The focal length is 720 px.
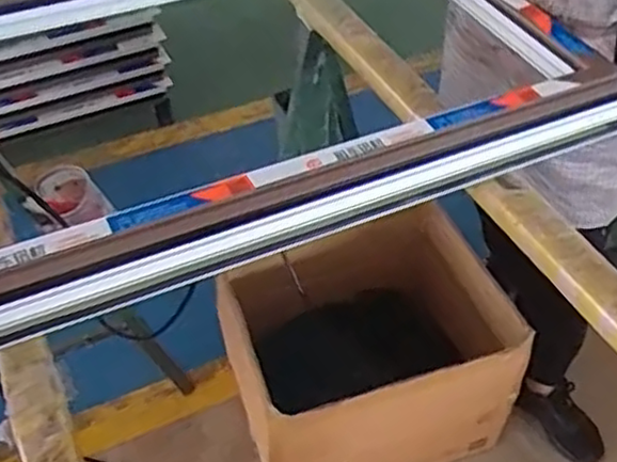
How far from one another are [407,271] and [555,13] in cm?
70.5

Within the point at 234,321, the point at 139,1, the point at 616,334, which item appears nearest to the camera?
the point at 616,334

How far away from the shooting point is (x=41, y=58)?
204.6cm

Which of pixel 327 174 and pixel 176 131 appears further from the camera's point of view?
pixel 176 131

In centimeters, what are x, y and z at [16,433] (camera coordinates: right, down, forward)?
(-26.9, 18.8, 65.9)

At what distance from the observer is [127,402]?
5.474ft

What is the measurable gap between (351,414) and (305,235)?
19.90 inches

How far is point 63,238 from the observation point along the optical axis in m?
0.732

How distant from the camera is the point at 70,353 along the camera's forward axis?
1.463 meters

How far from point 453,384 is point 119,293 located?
2.330 ft

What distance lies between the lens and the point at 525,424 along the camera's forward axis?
154.5cm

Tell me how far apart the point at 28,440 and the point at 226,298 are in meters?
0.813

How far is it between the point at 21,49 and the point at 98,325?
3.104 ft

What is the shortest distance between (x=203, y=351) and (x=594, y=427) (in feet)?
2.821

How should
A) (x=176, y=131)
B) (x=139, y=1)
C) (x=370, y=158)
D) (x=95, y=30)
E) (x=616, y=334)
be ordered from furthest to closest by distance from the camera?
(x=176, y=131), (x=95, y=30), (x=139, y=1), (x=370, y=158), (x=616, y=334)

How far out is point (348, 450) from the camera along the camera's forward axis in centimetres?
132.0

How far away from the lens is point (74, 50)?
2.049m

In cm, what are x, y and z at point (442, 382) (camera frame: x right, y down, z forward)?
(23.6, 26.7, 124.6)

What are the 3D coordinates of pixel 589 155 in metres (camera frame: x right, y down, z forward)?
(0.445, -0.119, 1.139)

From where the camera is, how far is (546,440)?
1.540 metres

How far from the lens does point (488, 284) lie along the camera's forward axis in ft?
4.500

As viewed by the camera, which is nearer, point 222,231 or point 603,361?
point 222,231
